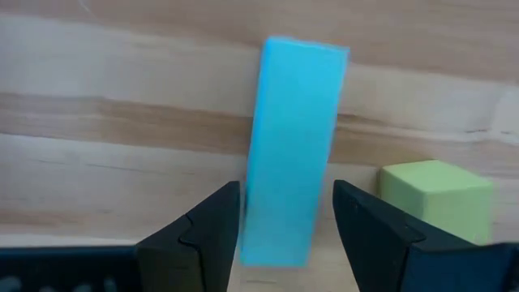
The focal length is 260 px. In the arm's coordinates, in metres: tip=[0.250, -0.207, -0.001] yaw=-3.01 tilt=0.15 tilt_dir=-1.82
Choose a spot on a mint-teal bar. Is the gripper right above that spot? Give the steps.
Mint-teal bar: at (293, 154)
Where the gripper would land: (289, 191)
Error right in the image: about 0.000 m
Error up in the image: about 0.017 m
Image right, in the arm's axes = (cos(yaw), sin(yaw)) = (cos(-3.01), sin(-3.01)) = (-0.991, -0.131)
Image up, in the arm's axes = (-sin(yaw), cos(yaw)) = (0.131, -0.991)
Move = error right * image right + error up * image up = 0.000 * (-0.991, -0.131) + 0.017 * (0.131, -0.991) = (0.002, -0.017) m
Target = tip + move = (0.250, -0.207) + (0.002, -0.017) = (0.252, -0.224) m
Length of the move = sqrt(0.002^2 + (-0.017)^2) = 0.017 m
Lined up (within 0.02 m)? 0.017 < 0.02, so yes
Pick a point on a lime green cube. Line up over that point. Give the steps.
Lime green cube: at (439, 199)
Where the gripper would land: (289, 191)
Error right in the image: about 0.055 m
Error up in the image: about 0.001 m
Image right, in the arm's axes = (cos(yaw), sin(yaw)) = (cos(-3.01), sin(-3.01)) = (-0.991, -0.131)
Image up, in the arm's axes = (-sin(yaw), cos(yaw)) = (0.131, -0.991)
Move = error right * image right + error up * image up = 0.055 * (-0.991, -0.131) + 0.001 * (0.131, -0.991) = (-0.054, -0.008) m
Target = tip + move = (0.250, -0.207) + (-0.054, -0.008) = (0.196, -0.215) m
Length of the move = sqrt((-0.054)^2 + (-0.008)^2) = 0.055 m
Lined up before the move (within 0.02 m)? 0.055 >= 0.02, so no
